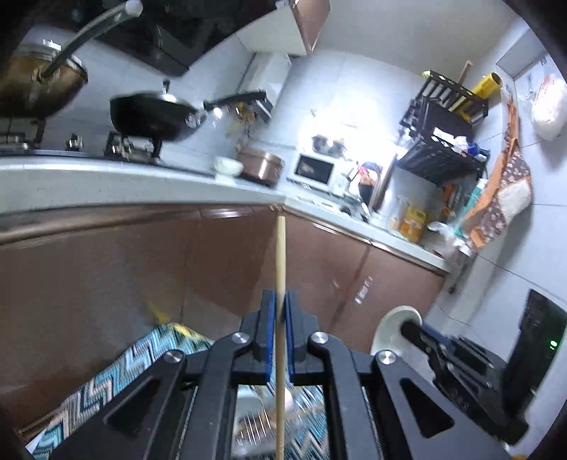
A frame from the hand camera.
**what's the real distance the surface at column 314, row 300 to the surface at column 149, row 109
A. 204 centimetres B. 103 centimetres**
B

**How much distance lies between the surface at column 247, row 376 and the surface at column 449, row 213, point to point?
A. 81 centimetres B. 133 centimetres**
B

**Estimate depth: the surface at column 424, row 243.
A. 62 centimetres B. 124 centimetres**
B

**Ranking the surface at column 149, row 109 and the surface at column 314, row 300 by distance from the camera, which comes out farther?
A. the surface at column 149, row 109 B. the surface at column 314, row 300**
B

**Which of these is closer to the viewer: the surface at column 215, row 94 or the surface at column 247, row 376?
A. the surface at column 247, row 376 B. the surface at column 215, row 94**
A

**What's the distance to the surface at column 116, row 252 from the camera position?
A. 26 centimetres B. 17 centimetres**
A

